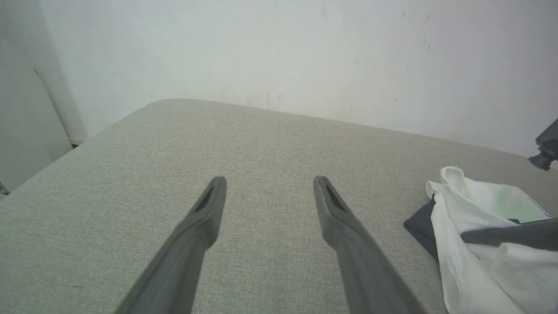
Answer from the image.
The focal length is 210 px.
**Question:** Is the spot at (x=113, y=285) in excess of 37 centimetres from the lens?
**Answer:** No.

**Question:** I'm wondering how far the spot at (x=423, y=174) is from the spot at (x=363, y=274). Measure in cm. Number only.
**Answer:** 35.1

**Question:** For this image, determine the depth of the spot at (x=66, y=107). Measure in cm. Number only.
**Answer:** 77.8

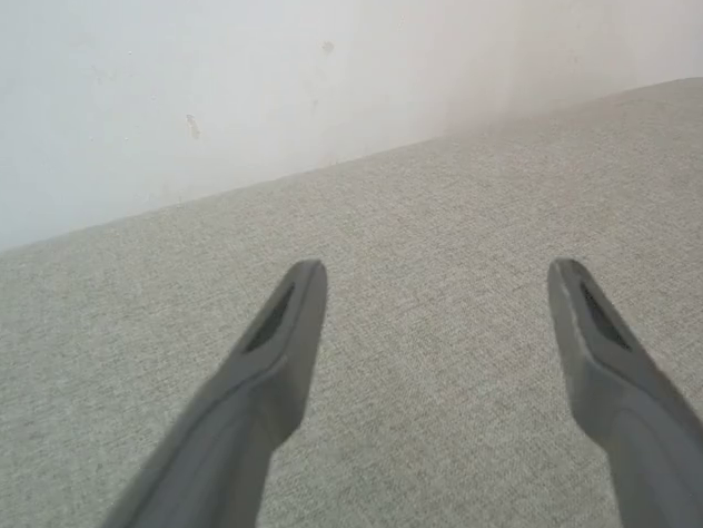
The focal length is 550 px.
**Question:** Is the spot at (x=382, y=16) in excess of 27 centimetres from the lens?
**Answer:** Yes.

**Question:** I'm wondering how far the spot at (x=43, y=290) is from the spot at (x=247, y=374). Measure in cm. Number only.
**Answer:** 22.1

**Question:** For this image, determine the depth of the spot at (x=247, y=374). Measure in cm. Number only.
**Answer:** 8.3

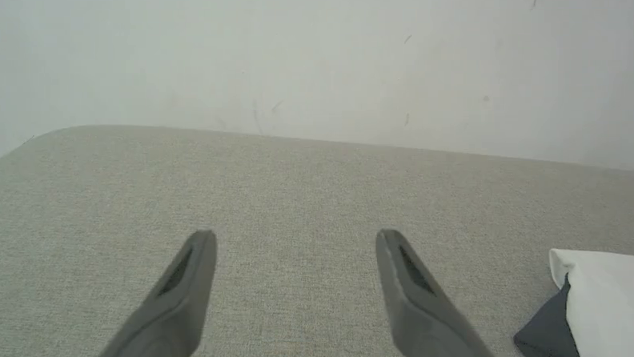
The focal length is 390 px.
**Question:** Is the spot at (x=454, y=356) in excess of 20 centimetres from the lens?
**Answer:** No.

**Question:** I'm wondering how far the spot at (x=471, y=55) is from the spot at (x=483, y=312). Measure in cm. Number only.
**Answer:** 48.6

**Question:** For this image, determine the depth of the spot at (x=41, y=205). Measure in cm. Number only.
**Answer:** 35.3

